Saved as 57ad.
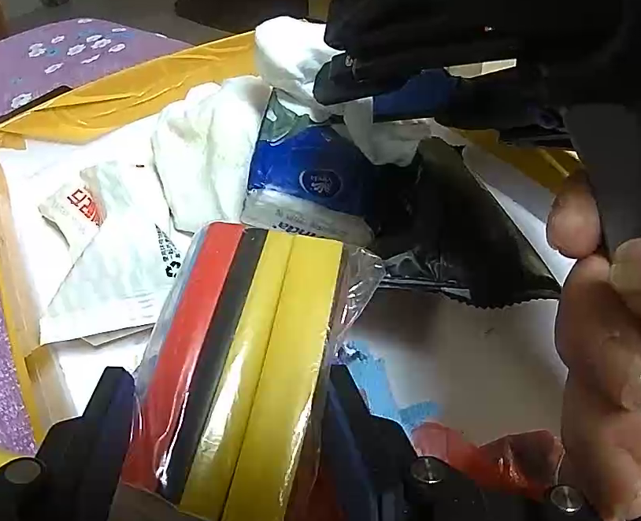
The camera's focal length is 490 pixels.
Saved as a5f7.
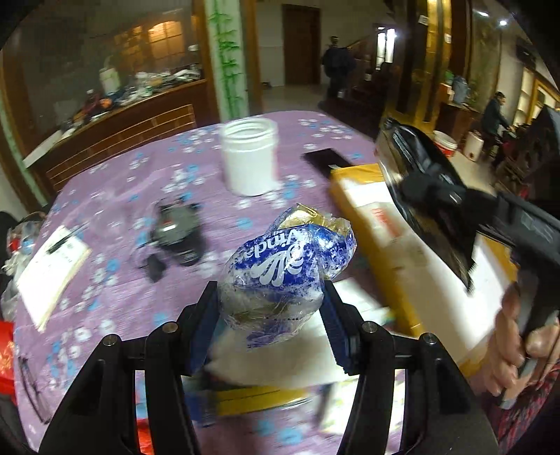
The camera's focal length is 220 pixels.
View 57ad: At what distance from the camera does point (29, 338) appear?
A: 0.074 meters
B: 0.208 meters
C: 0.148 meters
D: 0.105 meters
C
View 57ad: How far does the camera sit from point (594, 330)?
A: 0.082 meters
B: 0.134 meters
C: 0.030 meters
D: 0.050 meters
A
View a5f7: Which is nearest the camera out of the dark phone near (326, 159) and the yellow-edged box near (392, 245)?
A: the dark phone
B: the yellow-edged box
B
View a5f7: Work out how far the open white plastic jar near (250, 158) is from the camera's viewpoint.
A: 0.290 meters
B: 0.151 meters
A
